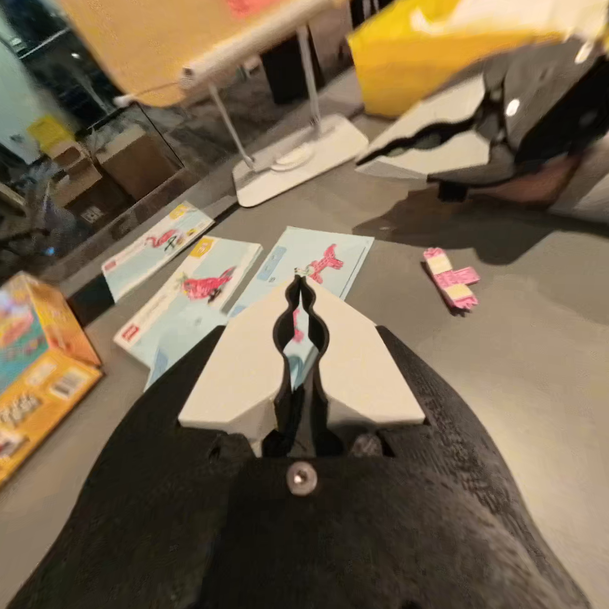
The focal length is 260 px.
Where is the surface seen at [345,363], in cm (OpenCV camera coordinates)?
(1.3, 1.9, 8.1)

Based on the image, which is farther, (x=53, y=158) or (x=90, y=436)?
(x=53, y=158)

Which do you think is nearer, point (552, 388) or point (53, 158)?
point (552, 388)

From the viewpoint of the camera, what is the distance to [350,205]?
0.34 m

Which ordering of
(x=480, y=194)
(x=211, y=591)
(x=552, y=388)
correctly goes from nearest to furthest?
(x=211, y=591)
(x=552, y=388)
(x=480, y=194)

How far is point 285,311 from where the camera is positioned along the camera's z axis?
0.340ft

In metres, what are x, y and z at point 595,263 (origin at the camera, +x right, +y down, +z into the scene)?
(0.234, -0.033, 0.205)

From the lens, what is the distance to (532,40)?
0.23 metres

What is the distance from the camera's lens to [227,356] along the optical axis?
0.271ft

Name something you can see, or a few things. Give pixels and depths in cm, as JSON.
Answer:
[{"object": "yellow bin", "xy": [412, 66], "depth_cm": 33.2}, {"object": "orange set box", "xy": [36, 362], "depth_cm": 27.7}, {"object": "open instruction booklet", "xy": [316, 250], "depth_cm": 31.4}]

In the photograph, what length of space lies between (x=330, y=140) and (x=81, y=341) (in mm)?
485

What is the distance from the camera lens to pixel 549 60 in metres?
0.17

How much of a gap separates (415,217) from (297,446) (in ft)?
0.87

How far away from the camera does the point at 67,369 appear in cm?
29.2

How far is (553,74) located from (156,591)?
29.5 centimetres

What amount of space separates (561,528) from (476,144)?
0.812 ft

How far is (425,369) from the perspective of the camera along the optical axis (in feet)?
0.26

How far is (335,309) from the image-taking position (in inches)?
4.14
